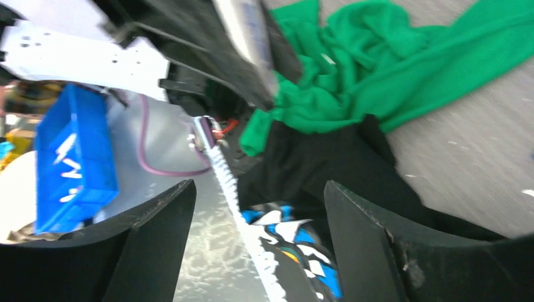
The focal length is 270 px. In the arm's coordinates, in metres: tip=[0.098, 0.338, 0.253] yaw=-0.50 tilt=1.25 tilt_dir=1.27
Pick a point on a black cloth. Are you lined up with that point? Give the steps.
Black cloth: pixel (346, 155)
Going straight down, the gripper lands at: (359, 219)
Gap right in the image ~ 0.011 m (measured parallel to the ground, though from here the point appears left of the landing spot)
Gap up in the image ~ 0.059 m
Image right, in the arm's axes = (cos(yaw), sin(yaw)) = (cos(-0.50), sin(-0.50)) = (0.878, -0.479)
Image up, in the arm's axes = (-sin(yaw), cos(yaw)) = (0.479, 0.878)
Move = gap right * image right + gap up * image up = 0.011 * (0.878, -0.479) + 0.059 * (0.479, 0.878) = (0.038, 0.047) m
Goal = tip + move = (0.098, 0.338) + (0.038, 0.047) = (0.136, 0.385) m
Distance to move = sqrt(0.038**2 + 0.047**2) = 0.060 m
Lined up (within 0.02 m)? 0.060 >= 0.02, so no
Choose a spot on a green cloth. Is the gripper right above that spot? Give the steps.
Green cloth: pixel (388, 69)
Going straight down, the gripper lands at: (359, 219)
Gap right in the image ~ 0.064 m
Gap up in the image ~ 0.165 m
Image right, in the arm's axes = (cos(yaw), sin(yaw)) = (cos(-0.50), sin(-0.50)) = (0.878, -0.479)
Image up, in the arm's axes = (-sin(yaw), cos(yaw)) = (0.479, 0.878)
Move = gap right * image right + gap up * image up = 0.064 * (0.878, -0.479) + 0.165 * (0.479, 0.878) = (0.135, 0.114) m
Goal = tip + move = (0.098, 0.338) + (0.135, 0.114) = (0.233, 0.452) m
Distance to move = sqrt(0.135**2 + 0.114**2) = 0.177 m
Lined up (within 0.02 m)? 0.177 >= 0.02, so no
